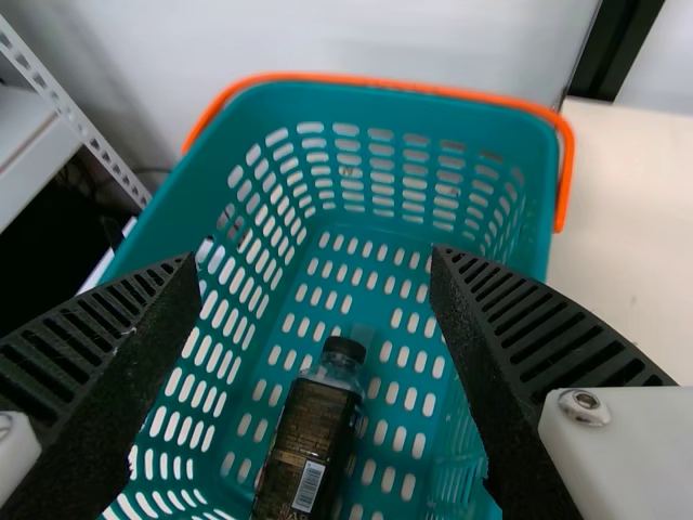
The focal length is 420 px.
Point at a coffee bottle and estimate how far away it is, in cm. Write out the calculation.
Pixel: (308, 443)
Edges: (281, 422), (352, 447)
Span in pixels = sqrt((352 - 281)**2 + (447 - 422)**2) = 75 px
Actual span ~ 6.1 cm
Distance from the camera = focal length * actual span / span in pixels = 420 * 6.1 / 75 = 34.2 cm
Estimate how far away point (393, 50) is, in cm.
44.6
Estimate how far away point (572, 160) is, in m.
0.261
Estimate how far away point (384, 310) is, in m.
0.445
